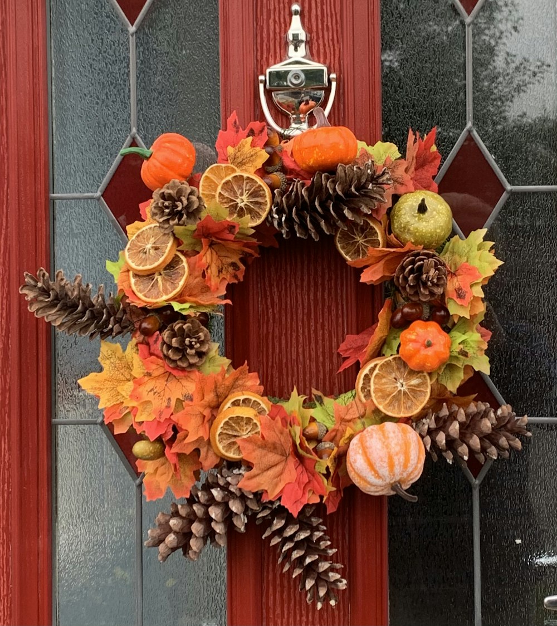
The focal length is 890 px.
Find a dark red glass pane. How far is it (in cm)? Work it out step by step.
Location: (471, 187)
Opposite edges: (469, 135), (471, 230)
Span in pixels = √((471 − 469)² + (230 − 135)²) = 95 px
Physical span ≈ 11.7 cm
Distance from the camera = focal length × physical span / span in pixels = 890 × 11.7 / 95 = 109.6 cm
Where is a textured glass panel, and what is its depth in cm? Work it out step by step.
Location: (87, 262)
Opposite edges: (72, 417), (86, 200)
Span in pixels = √((86 − 72)² + (417 − 200)²) = 217 px
Physical span ≈ 27.5 cm
Distance from the camera = focal length × physical span / span in pixels = 890 × 27.5 / 217 = 112.8 cm
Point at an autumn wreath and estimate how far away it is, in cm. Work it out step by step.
Location: (231, 399)
Opposite edges: (197, 556), (347, 128)
Span in pixels = √((347 − 197)² + (556 − 128)²) = 454 px
Physical span ≈ 50.3 cm
Distance from the camera = focal length × physical span / span in pixels = 890 × 50.3 / 454 = 98.6 cm
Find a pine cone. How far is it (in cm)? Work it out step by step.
Location: (328, 201)
Opposite edges: (272, 221), (389, 178)
Span in pixels = √((389 − 272)² + (221 − 178)²) = 125 px
Physical span ≈ 13.5 cm
Distance from the camera = focal length × physical span / span in pixels = 890 × 13.5 / 125 = 96.1 cm
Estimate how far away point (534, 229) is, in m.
1.10
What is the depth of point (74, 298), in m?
0.98
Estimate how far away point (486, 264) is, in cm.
98.7
